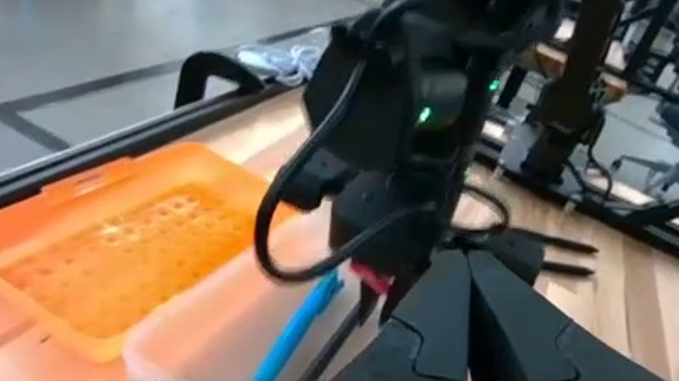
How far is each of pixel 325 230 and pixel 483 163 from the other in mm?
345

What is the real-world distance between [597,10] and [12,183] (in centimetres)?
54.7

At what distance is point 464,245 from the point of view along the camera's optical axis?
1.143 ft

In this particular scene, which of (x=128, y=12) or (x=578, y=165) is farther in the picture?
(x=128, y=12)

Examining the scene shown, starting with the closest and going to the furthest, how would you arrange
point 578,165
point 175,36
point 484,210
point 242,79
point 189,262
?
point 189,262 → point 484,210 → point 242,79 → point 578,165 → point 175,36

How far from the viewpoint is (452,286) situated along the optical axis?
85 mm

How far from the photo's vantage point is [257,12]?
13.310ft

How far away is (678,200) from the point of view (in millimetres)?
664

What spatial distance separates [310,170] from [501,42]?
0.158 meters

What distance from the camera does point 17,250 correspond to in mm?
404

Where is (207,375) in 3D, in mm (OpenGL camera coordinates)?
(-82, -118, -362)

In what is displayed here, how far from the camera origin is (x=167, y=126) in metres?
0.579

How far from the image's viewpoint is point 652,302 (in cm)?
57.0

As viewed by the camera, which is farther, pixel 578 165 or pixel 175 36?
pixel 175 36

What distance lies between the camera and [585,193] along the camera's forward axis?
716 mm

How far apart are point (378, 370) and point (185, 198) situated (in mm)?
466

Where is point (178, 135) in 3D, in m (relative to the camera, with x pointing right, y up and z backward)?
(-0.163, 0.057, -0.592)

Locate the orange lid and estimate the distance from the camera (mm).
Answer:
[108,232], 447 mm
